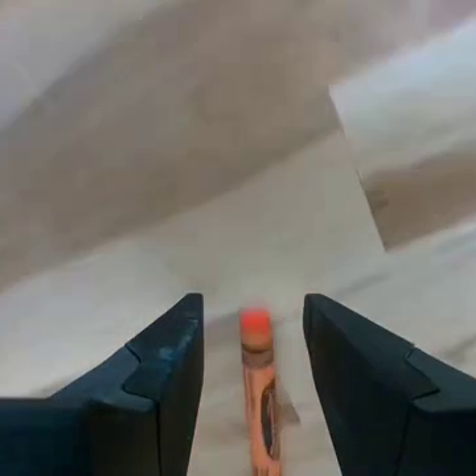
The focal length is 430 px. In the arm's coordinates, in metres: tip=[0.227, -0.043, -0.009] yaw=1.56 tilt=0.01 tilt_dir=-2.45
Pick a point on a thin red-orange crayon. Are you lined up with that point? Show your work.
Thin red-orange crayon: pixel (258, 396)
Spot straight below the gripper: (260, 306)
Offset right in the image: about 0.000 m
Offset up in the image: about -0.027 m
Image right, in the arm's axes = (cos(yaw), sin(yaw)) = (cos(1.56), sin(1.56)) = (0.011, 1.000)
Image up, in the arm's axes = (-sin(yaw), cos(yaw)) = (-1.000, 0.011)
Move = offset right * image right + offset up * image up = 0.000 * (0.011, 1.000) + (-0.027) * (-1.000, 0.011) = (0.027, 0.000) m
New position = tip + move = (0.227, -0.043) + (0.027, 0.000) = (0.254, -0.043) m
Distance to move = sqrt(0.027^2 + 0.000^2) = 0.027 m
Lined up (within 0.02 m)? 0.027 >= 0.02, so no
